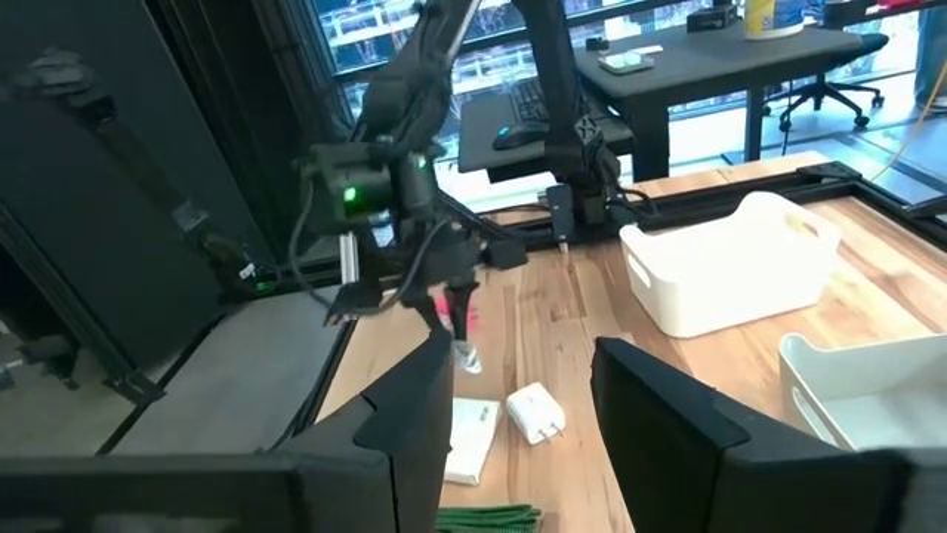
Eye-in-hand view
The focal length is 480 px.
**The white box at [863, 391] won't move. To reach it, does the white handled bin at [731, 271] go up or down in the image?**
down

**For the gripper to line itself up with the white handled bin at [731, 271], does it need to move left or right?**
right

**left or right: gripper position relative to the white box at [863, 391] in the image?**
left

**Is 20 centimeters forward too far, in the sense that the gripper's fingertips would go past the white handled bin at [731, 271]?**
nope

